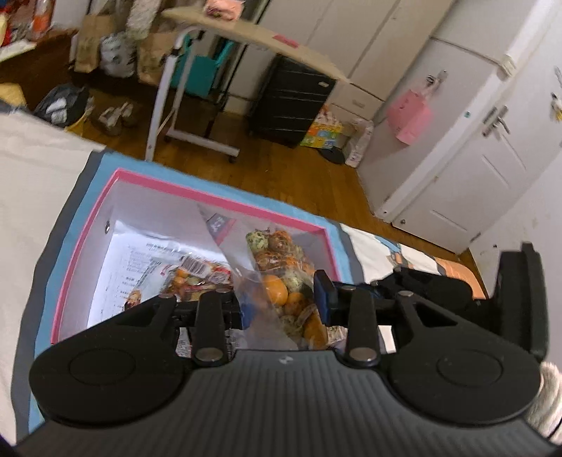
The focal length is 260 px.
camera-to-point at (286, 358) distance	6 centimetres
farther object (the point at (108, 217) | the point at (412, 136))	The point at (412, 136)
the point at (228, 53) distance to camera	127 centimetres
